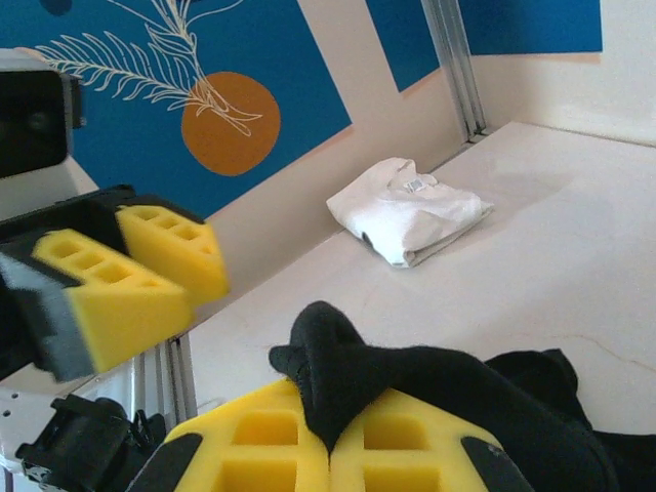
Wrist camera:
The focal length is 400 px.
Quick one: depth of the spot at pixel (434, 314)? Report lengths in millimeters. Answer in a sentence.
=> The depth of the spot at pixel (434, 314) is 483 millimetres.
closest to cam between the spot at pixel (528, 270) and the spot at pixel (488, 202)? Answer in a sentence.
=> Between the spot at pixel (528, 270) and the spot at pixel (488, 202), the one that comes first in depth is the spot at pixel (528, 270).
Give me the depth of the spot at pixel (526, 292). Report lengths in millimeters. Answer in a sentence.
=> From where the picture was taken, the spot at pixel (526, 292) is about 448 millimetres away.
What's the z-distance of the spot at pixel (598, 72) from the camera? Report lengths in millimeters. Answer in a sentence.
=> From the viewpoint of this photo, the spot at pixel (598, 72) is 545 millimetres away.
From the camera, how far is the spot at pixel (232, 298)? Report lengths in millimeters. Answer in a sentence.
=> Seen from the camera, the spot at pixel (232, 298) lies at a depth of 751 millimetres.
